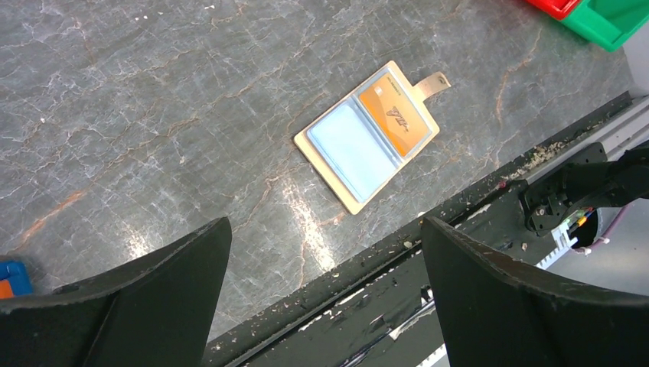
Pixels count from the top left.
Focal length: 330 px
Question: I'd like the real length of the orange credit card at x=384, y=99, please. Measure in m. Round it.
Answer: 0.09 metres

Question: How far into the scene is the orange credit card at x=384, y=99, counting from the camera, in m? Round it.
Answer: 0.37 metres

